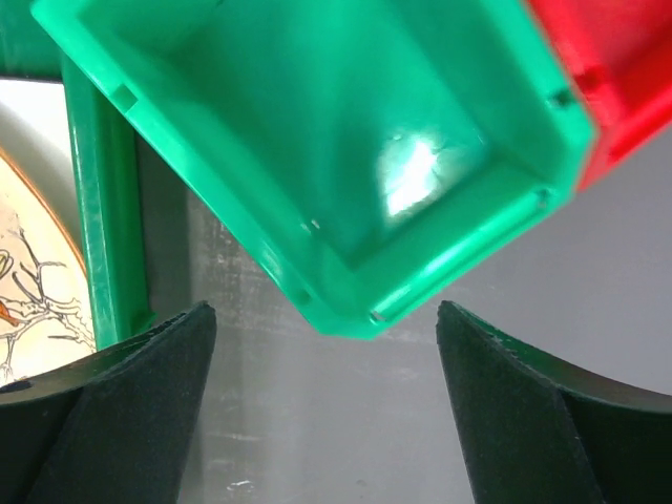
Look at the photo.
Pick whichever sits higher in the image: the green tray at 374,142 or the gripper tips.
The green tray at 374,142.
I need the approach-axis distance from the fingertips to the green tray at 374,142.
10 centimetres.
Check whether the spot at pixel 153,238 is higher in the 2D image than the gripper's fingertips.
Yes.
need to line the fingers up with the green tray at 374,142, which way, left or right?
Right.
